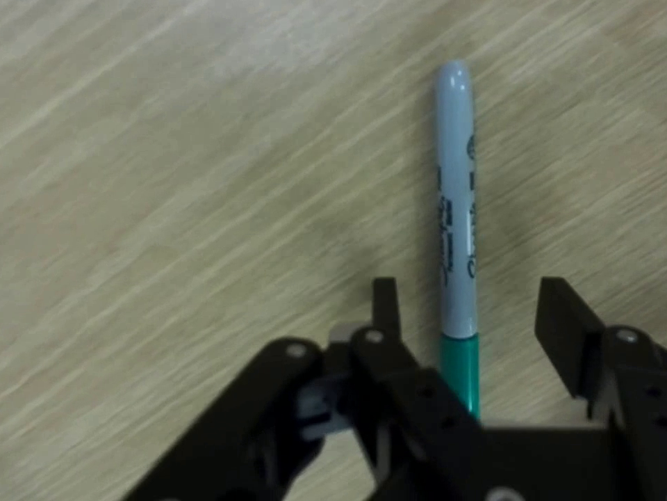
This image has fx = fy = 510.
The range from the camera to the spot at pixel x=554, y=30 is 14.4 centimetres.
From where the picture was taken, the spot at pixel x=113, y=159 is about 15.8 centimetres away.
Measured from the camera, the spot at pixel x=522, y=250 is 16.5 centimetres away.
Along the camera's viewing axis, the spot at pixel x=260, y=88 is 15.1 centimetres out.
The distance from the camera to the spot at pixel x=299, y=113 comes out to 15.3 centimetres.
